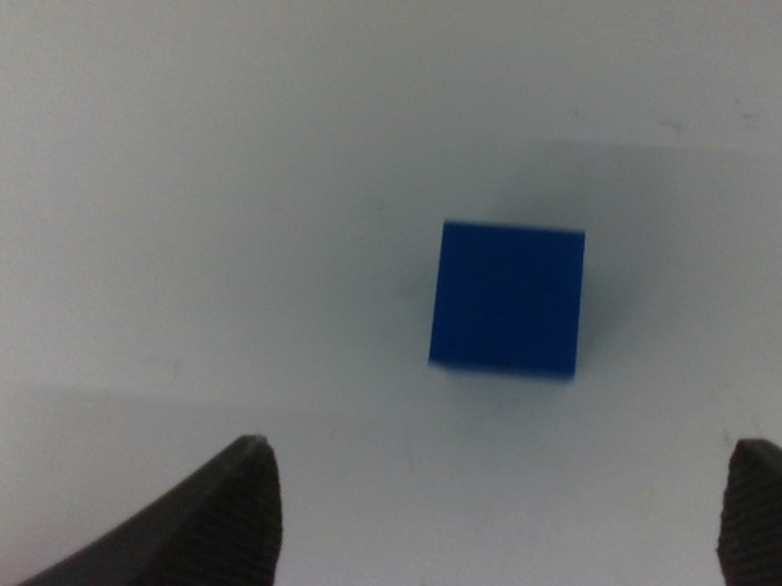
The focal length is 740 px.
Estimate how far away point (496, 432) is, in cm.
29.9
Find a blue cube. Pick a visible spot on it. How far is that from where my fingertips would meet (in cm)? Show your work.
Where the fingertips would meet: pixel (502, 487), depth ~ 11.9 cm
Blue cube: pixel (505, 316), depth ~ 25.4 cm
Forward = object depth - fingertip depth = 25.4 - 11.9 = 13.5 cm
Right of the fingertips ~ 0.9 cm
Down from the fingertips ~ -2.3 cm
Distance = sqrt(forward**2 + right**2 + down**2) = sqrt(13.5**2 + 0.9**2 + (-2.3)**2) = 13.7 cm
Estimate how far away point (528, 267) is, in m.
0.257
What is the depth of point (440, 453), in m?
0.300
